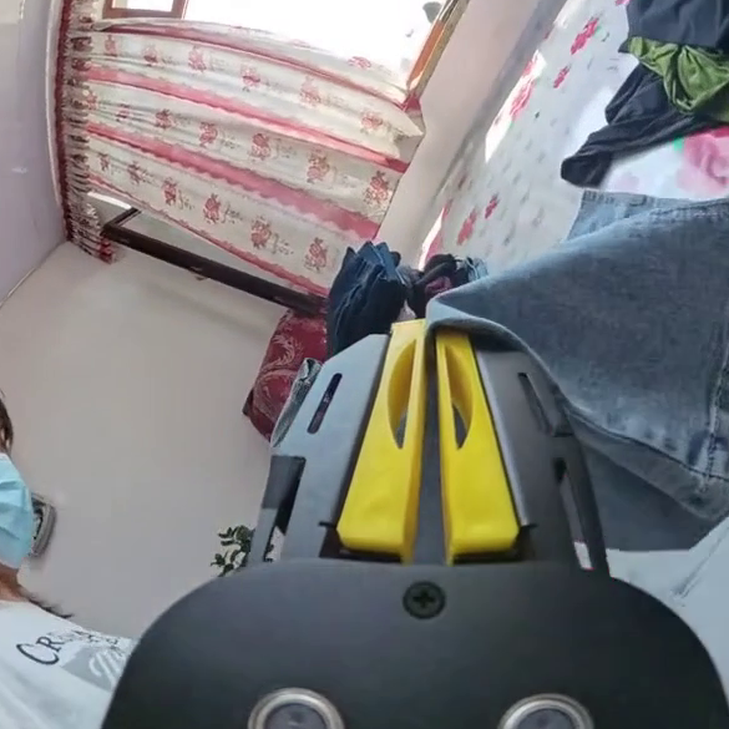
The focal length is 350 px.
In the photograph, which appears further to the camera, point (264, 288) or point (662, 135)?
point (264, 288)

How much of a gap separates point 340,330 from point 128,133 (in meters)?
1.914

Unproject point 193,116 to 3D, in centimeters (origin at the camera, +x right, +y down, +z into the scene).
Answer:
(-90.4, -119.5, 138.6)

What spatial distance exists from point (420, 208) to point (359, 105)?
60.9cm

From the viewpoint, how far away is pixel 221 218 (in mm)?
1713

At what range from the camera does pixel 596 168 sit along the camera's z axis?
1.359ft

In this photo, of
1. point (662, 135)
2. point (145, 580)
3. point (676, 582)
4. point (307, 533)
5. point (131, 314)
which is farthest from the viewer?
point (131, 314)

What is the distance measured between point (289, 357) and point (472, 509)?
1.672 m

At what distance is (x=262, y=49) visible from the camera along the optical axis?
1165 millimetres

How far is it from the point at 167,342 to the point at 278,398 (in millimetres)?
960

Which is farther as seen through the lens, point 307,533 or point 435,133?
point 435,133

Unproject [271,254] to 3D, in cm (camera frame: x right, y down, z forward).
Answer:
(-50.8, -56.9, 178.7)

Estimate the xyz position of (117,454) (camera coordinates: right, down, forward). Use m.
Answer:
(-1.304, 0.487, 1.599)

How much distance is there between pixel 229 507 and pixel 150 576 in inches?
21.31

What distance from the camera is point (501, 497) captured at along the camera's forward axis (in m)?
0.065

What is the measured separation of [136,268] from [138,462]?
1379 mm

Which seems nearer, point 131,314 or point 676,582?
point 676,582

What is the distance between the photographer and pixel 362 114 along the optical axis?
1.312 m

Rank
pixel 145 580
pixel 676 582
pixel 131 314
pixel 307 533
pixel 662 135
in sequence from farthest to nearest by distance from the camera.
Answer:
1. pixel 131 314
2. pixel 145 580
3. pixel 662 135
4. pixel 676 582
5. pixel 307 533

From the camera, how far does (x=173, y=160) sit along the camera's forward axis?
1550 millimetres

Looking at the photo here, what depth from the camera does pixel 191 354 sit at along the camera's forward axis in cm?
203.1

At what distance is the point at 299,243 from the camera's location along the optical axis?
172.1cm

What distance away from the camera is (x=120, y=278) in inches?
83.29
